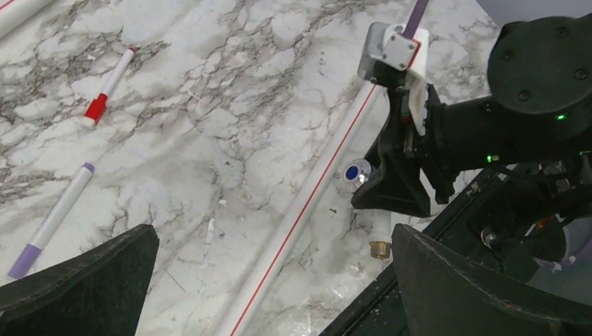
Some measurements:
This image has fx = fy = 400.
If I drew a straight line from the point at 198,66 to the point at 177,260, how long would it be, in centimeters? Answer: 23.7
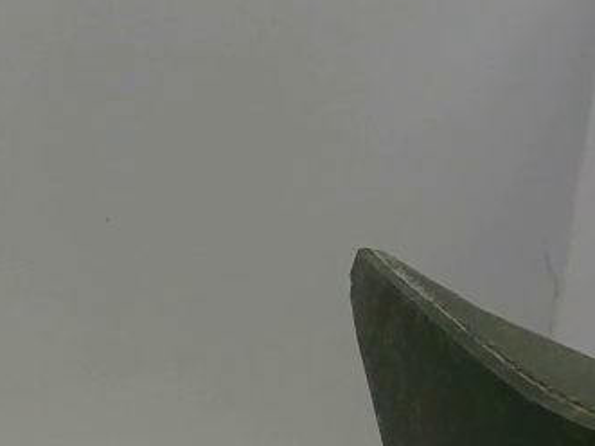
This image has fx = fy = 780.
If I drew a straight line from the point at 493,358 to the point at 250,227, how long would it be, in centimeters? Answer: 71.9
